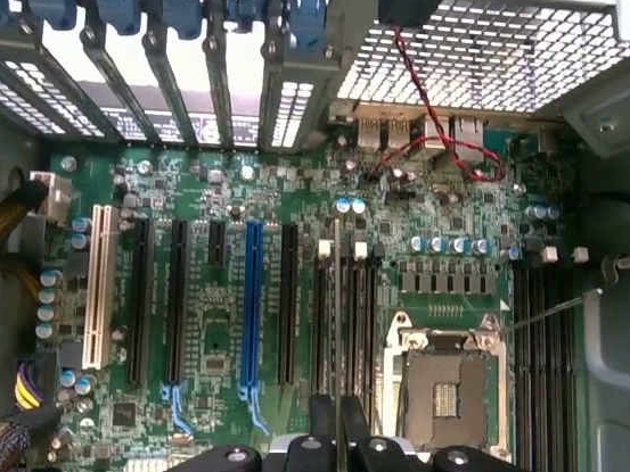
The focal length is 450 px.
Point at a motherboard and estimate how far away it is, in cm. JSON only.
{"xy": [191, 325], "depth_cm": 25.2}
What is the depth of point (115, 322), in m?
0.25
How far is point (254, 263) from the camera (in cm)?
25.3
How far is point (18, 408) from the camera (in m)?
0.21
